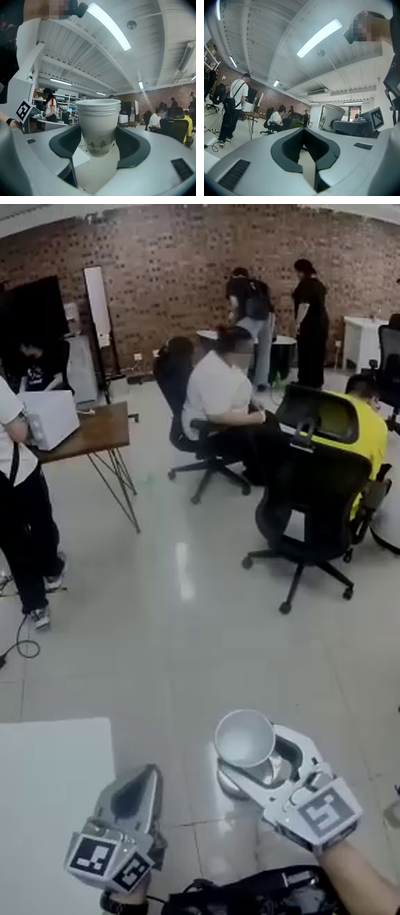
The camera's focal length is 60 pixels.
Point <313, 59> and the cups seen at <332, 117> sit about 2.1 m from each other.
In camera coordinates, point <348, 80> has a depth of 2.1 m.
The depth of point <352, 104> is 3.7 m.
The Euclidean distance from point <303, 62> to point <348, 80> measures 2.1 m.
Looking at point <313, 59> and the cups seen at <332, 117>, what sits nearer the lens is the cups seen at <332, 117>.
Measured from the camera, point <316, 64> is 1.9 m away.
